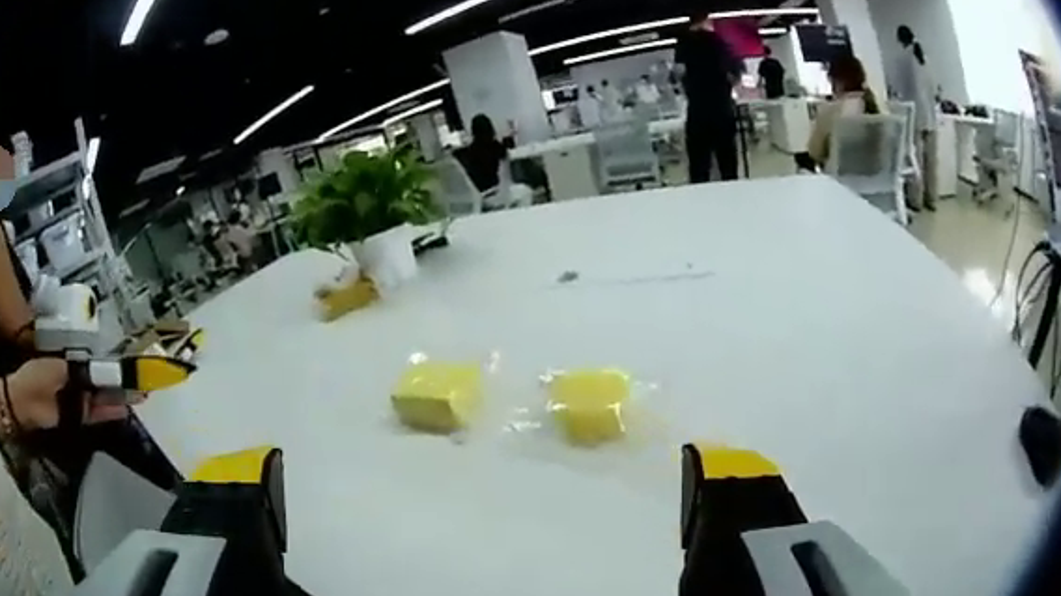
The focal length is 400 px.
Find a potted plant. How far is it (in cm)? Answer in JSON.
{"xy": [361, 206], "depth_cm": 78.7}
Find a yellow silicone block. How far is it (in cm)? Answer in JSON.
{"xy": [436, 397], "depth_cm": 40.0}
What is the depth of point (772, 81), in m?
3.989
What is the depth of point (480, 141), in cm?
324.3
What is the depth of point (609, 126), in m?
3.060
